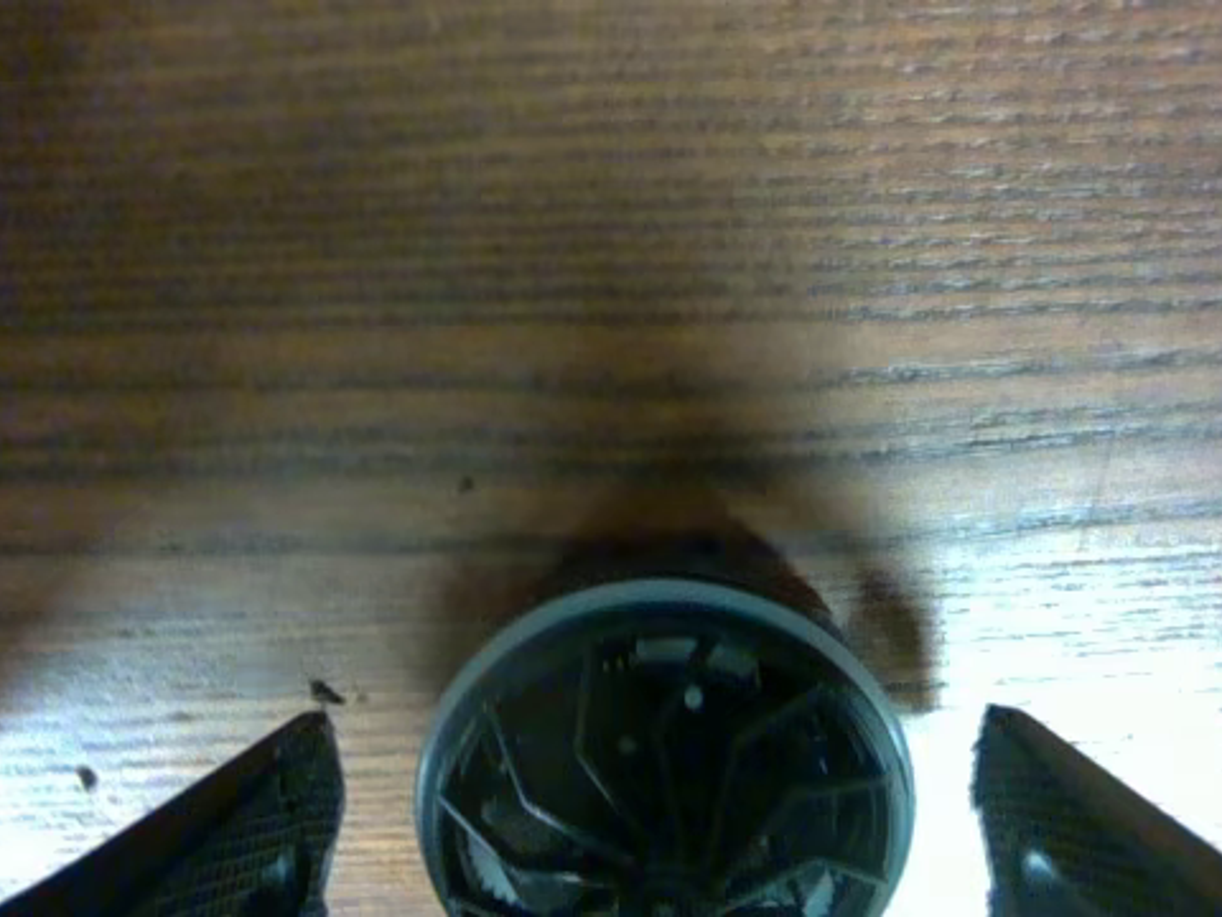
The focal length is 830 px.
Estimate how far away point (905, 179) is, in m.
0.10
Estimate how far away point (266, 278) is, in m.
0.10
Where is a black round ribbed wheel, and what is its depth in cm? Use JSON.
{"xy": [663, 773], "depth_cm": 8.5}
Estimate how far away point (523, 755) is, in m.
0.09
